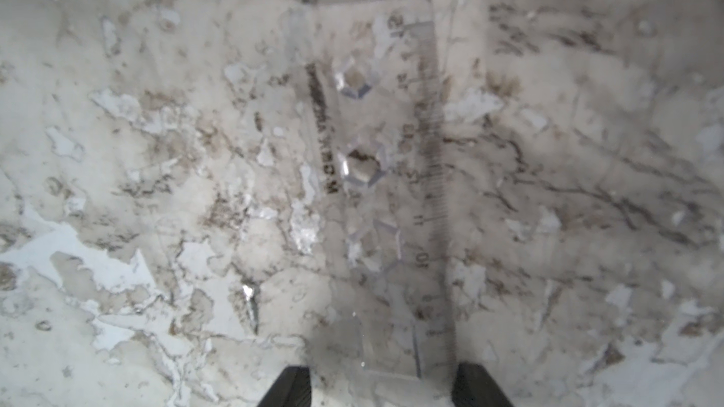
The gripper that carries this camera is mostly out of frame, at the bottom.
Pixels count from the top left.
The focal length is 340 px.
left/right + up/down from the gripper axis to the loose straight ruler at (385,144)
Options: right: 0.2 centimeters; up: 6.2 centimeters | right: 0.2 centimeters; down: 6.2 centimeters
right: 0.2 centimeters; up: 6.2 centimeters
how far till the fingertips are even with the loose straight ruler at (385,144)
1.4 centimeters
